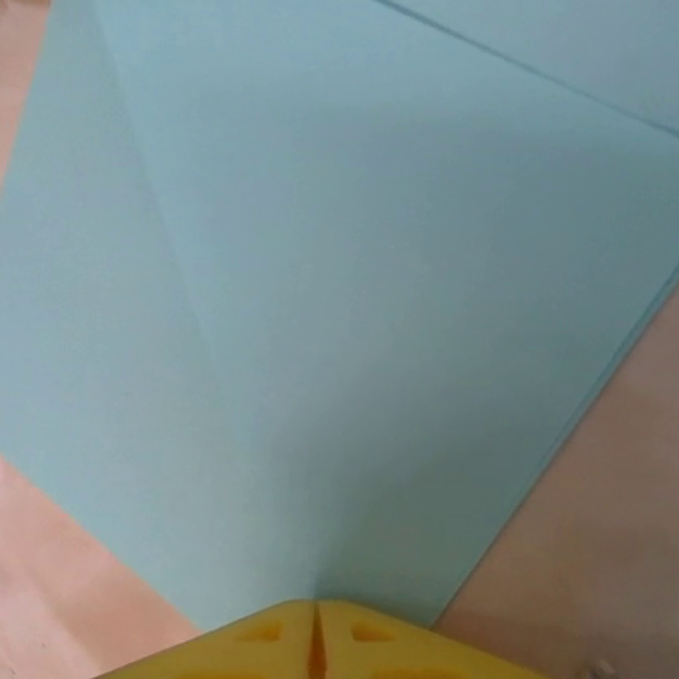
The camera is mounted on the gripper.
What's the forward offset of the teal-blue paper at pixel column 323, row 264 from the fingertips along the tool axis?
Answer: 1.5 centimeters
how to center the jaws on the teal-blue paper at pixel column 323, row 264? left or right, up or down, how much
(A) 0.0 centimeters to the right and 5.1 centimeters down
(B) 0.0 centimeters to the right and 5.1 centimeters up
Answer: (B)
